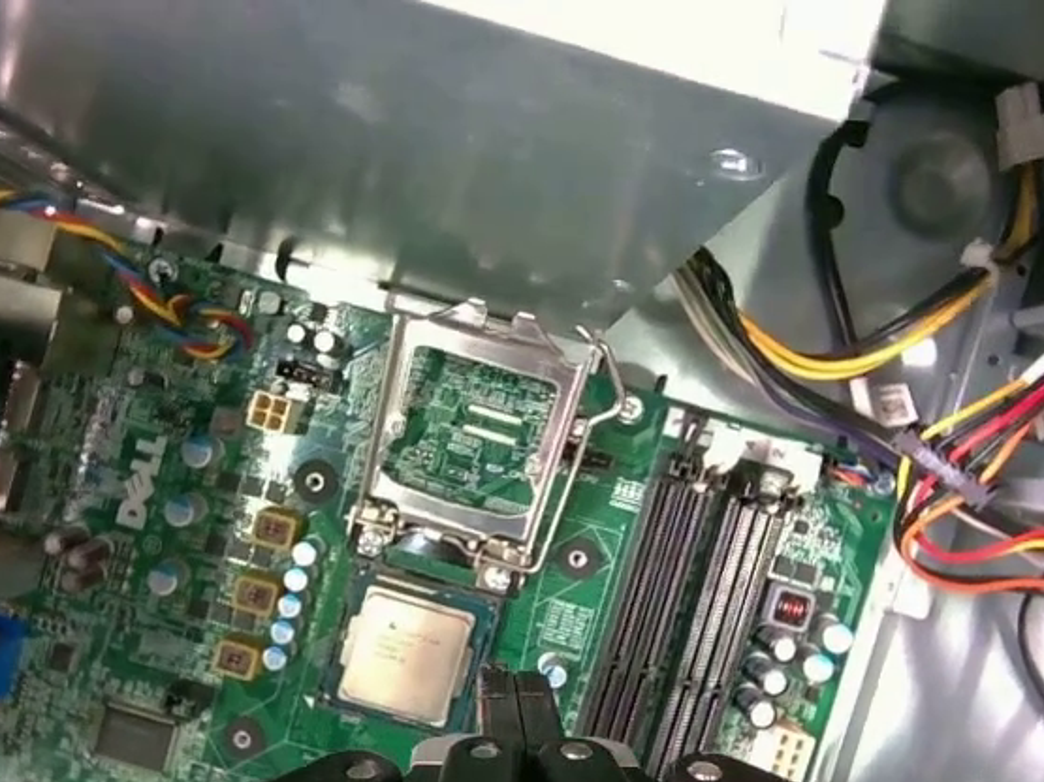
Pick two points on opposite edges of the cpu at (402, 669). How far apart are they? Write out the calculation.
Real size ≈ 3.5 cm
Edges: (388, 715), (428, 593)
Size in the image = √((428 - 388)² + (715 - 593)²) = 128 px
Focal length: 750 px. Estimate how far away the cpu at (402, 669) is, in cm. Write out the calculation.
Depth = focal length × real size / size in the image = 750 × 3.5 / 128 = 20.5 cm
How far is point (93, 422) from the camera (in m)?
0.205
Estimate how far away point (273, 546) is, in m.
0.199
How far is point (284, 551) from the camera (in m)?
0.203
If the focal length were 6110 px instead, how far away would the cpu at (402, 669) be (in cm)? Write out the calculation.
Depth = focal length × real size / size in the image = 6110 × 3.5 / 128 = 167.1 cm
